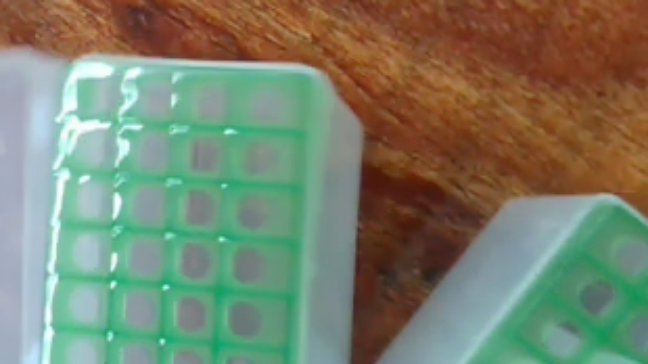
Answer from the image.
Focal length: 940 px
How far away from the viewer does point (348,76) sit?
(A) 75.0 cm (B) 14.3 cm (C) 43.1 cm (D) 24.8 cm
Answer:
C
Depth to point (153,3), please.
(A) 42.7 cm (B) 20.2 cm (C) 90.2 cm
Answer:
A
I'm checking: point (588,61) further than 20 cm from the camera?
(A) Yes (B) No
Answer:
A
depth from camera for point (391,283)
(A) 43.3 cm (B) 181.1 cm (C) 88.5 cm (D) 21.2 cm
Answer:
A
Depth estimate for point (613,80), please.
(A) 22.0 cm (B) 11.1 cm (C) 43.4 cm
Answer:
C
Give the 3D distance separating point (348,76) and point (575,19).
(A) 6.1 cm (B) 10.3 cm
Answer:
B
